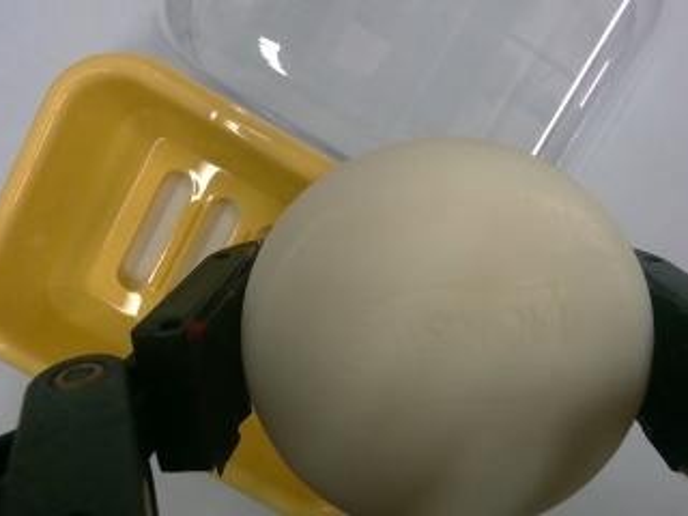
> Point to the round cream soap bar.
x=446, y=323
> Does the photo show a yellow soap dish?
Yes.
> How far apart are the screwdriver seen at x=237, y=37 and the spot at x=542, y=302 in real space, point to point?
I don't see a screwdriver.
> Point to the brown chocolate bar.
I can't find the brown chocolate bar in this picture.
